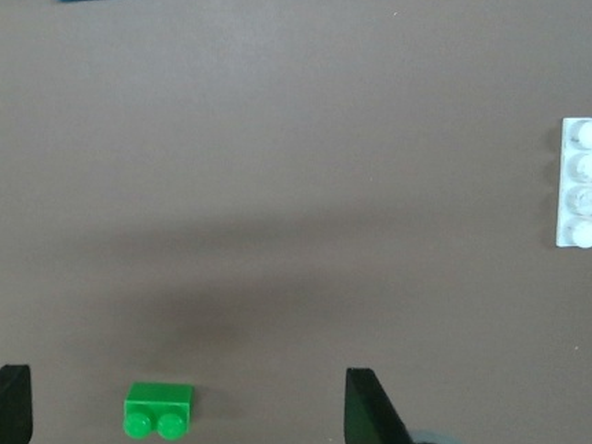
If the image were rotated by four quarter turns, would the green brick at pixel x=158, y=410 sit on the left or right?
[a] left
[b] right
a
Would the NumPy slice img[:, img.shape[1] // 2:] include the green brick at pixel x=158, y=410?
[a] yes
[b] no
b
